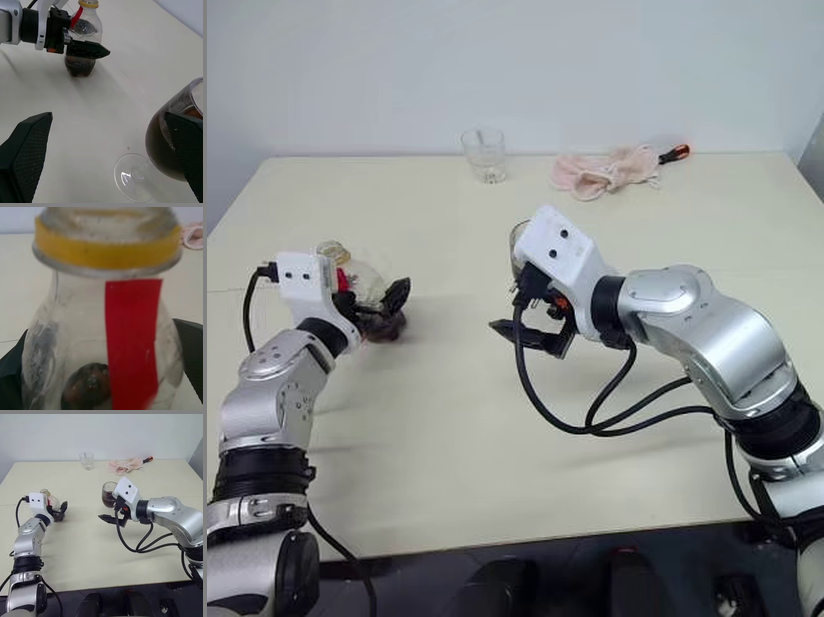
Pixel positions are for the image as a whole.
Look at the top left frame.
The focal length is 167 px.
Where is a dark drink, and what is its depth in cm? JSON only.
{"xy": [80, 68], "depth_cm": 33.3}
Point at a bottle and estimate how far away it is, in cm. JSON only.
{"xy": [91, 30], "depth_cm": 28.0}
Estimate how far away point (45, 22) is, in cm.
24.1
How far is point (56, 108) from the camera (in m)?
0.296
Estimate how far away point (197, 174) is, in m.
0.073
